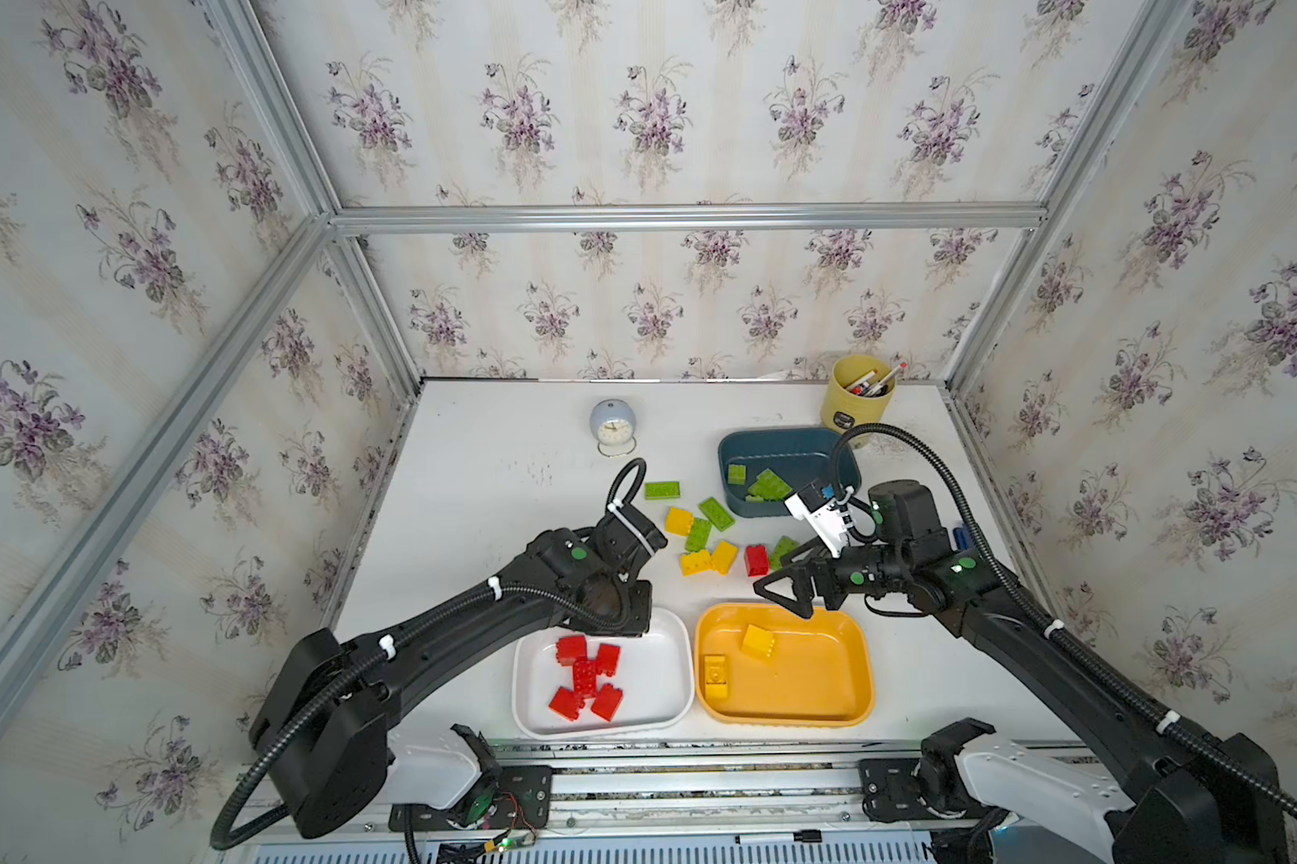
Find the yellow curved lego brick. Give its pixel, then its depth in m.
(716, 661), 0.845 m
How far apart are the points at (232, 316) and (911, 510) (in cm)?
88.2
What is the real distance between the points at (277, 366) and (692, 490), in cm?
68.7
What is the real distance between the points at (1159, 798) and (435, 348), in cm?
124.8
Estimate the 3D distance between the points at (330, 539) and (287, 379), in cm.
27.6
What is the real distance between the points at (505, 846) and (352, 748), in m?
0.42
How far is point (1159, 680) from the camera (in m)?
0.80
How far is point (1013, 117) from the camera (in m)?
0.90
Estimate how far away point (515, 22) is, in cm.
82.1
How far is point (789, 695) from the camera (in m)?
0.83
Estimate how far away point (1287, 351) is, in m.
0.64
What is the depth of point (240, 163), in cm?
78.6
